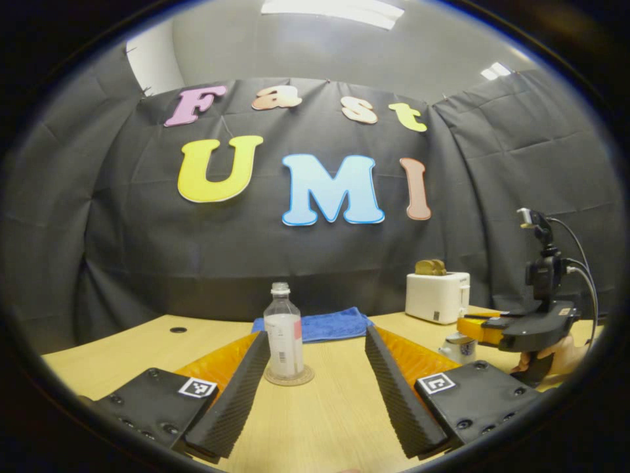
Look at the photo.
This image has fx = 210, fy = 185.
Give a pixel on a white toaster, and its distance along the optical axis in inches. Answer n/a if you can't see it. <438, 297>, 20.7 inches
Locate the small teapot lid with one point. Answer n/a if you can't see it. n/a
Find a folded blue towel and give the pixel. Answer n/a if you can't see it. <323, 323>
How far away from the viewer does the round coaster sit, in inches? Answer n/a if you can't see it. I'd estimate 11.9 inches.
